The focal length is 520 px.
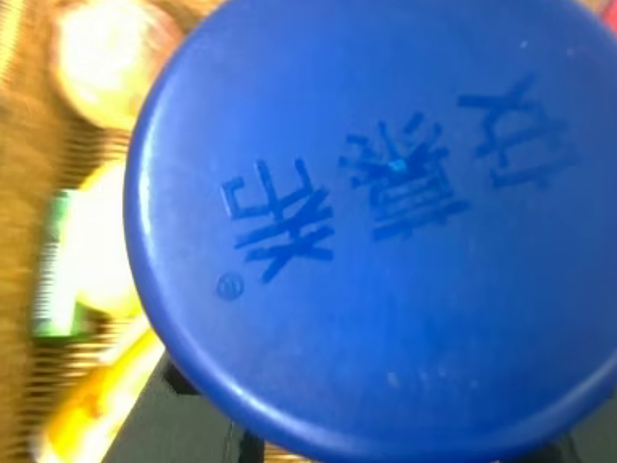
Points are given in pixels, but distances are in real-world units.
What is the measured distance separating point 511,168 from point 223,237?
0.037 meters

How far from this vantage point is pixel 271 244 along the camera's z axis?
65mm

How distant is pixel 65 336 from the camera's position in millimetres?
270

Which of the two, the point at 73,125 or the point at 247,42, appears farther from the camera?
the point at 73,125

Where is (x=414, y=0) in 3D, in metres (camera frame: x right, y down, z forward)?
(0.015, -0.032, 0.073)

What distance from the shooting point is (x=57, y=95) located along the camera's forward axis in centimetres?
32.3

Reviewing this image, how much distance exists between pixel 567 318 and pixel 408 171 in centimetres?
2.6

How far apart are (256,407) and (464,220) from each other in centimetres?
3.4

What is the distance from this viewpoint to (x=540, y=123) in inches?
2.64

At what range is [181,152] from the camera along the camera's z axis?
0.069 m

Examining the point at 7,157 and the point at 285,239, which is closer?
the point at 285,239

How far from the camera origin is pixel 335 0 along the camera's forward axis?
74mm

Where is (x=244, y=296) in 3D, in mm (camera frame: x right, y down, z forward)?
(-8, 8, 63)

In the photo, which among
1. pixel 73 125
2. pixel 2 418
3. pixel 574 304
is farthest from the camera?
pixel 73 125

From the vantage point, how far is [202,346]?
0.062m

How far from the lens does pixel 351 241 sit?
6.4cm

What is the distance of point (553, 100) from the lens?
6.8 cm

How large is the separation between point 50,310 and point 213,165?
244 millimetres

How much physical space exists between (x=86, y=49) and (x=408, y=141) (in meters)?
0.269

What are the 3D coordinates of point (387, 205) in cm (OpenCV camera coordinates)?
(1.0, -0.3, 6.5)

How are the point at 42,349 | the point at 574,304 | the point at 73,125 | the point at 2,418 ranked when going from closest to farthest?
1. the point at 574,304
2. the point at 2,418
3. the point at 42,349
4. the point at 73,125

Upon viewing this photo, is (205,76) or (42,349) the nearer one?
(205,76)
